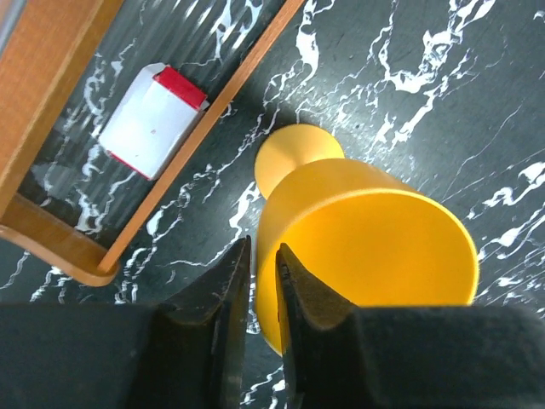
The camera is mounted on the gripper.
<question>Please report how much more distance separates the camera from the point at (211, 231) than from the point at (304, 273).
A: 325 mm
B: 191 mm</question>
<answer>B</answer>
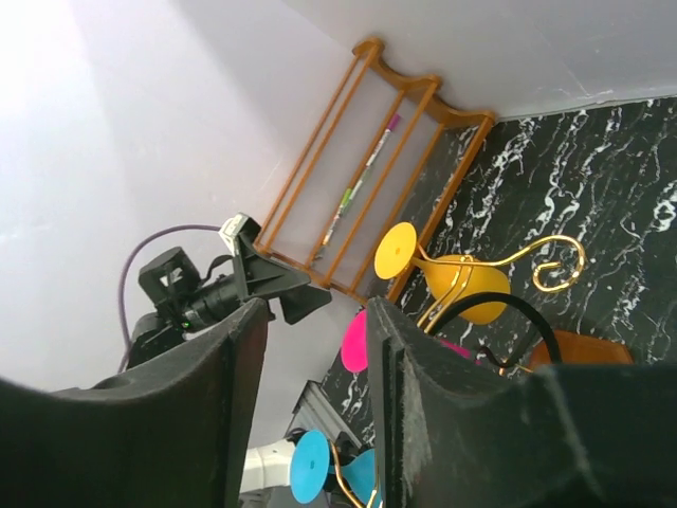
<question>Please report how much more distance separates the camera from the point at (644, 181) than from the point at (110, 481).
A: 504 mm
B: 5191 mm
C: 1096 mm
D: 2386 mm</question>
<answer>A</answer>
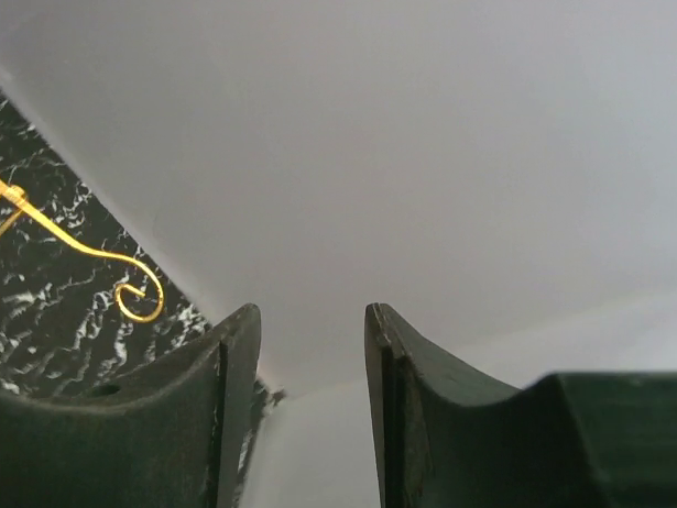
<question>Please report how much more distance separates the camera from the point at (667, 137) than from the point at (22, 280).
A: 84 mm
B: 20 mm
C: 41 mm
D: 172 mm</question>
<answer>A</answer>
